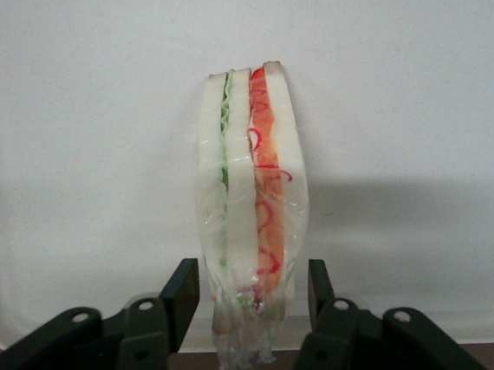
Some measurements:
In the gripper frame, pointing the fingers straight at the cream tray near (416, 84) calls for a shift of 10.1 cm right and 9.5 cm up.
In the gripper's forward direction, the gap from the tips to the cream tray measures 6.9 cm.
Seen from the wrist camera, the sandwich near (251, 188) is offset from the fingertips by 0.1 cm left.
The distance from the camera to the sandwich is 15.7 cm.
